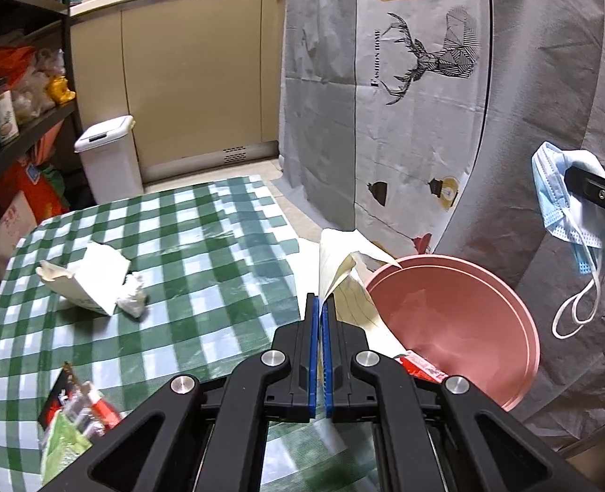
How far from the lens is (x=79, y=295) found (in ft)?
0.731

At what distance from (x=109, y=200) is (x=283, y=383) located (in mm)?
1026

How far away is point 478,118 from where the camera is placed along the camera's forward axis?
35.3 cm

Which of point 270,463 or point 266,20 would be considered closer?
point 270,463

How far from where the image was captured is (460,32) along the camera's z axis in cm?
30.3

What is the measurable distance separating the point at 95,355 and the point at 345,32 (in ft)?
2.423

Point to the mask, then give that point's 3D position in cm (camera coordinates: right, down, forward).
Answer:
[565, 205], at (18.1, -2.5, 13.7)

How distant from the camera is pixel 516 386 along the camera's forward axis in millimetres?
245

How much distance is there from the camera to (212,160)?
1196 millimetres

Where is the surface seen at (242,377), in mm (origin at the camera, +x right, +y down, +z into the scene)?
(-16, 35, 71)

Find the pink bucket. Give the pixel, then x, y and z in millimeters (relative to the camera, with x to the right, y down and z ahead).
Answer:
(457, 322), at (253, 131, 417)

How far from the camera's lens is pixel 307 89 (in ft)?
2.590

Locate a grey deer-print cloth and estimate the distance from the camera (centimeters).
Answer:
(414, 64), 40.6 centimeters

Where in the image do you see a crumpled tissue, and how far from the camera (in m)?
[133, 299], 0.249 m

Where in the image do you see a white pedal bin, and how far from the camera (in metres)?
(109, 158), 0.745 metres

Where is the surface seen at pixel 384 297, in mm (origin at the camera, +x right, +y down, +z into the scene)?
(115, 74, 393)

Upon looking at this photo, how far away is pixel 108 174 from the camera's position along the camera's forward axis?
776 millimetres

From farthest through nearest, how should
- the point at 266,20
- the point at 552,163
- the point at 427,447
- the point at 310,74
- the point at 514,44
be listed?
the point at 266,20, the point at 310,74, the point at 514,44, the point at 552,163, the point at 427,447

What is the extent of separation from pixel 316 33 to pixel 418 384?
0.861m

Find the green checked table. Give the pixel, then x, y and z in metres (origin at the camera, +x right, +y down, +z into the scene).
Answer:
(208, 252), at (-0.117, 0.008, 0.345)

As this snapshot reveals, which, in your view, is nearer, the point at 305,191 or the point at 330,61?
the point at 330,61

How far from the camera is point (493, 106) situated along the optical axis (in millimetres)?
319

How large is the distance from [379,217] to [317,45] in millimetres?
501
